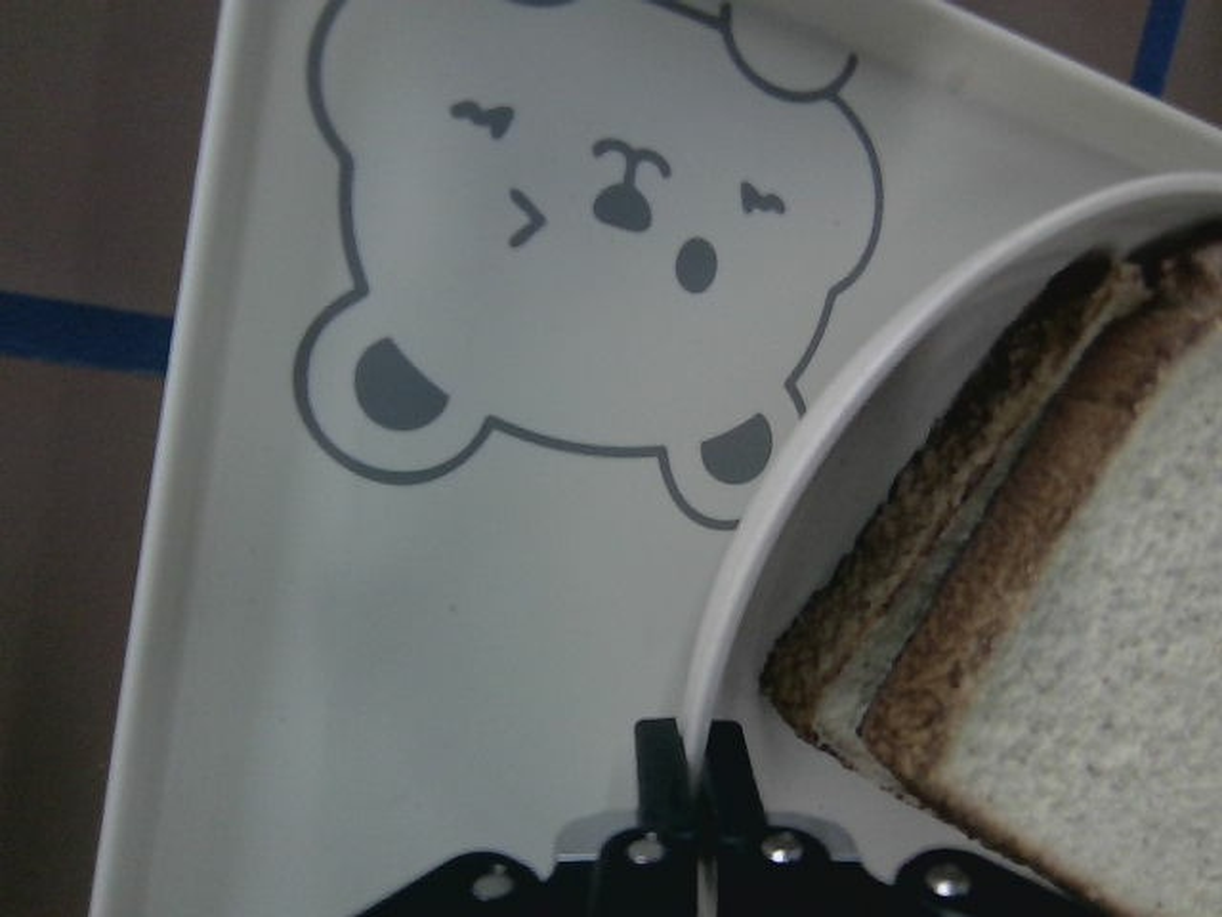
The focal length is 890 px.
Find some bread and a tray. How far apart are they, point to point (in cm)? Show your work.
Bread: pixel (825, 669), depth ~ 17.6 cm
Tray: pixel (537, 262), depth ~ 16.5 cm
Offset in the image plane ~ 9.7 cm
Depth offset = 17.6 - 16.5 = 1.1 cm
Distance = sqrt(offset in the image plane**2 + depth offset**2) = sqrt(9.7**2 + 1.1**2) = 9.8 cm
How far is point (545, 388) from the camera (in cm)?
16.9
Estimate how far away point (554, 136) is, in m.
0.163
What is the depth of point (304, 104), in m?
0.147
